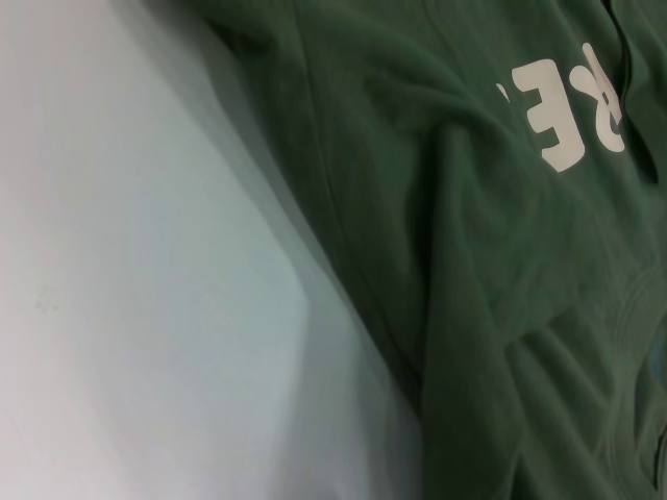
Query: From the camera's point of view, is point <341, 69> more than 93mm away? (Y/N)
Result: Y
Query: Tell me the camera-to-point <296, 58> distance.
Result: Approximately 184mm
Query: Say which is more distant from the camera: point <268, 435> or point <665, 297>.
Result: Point <665, 297>
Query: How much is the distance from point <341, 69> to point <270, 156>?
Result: Approximately 35mm
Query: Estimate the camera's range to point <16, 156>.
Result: Approximately 149mm
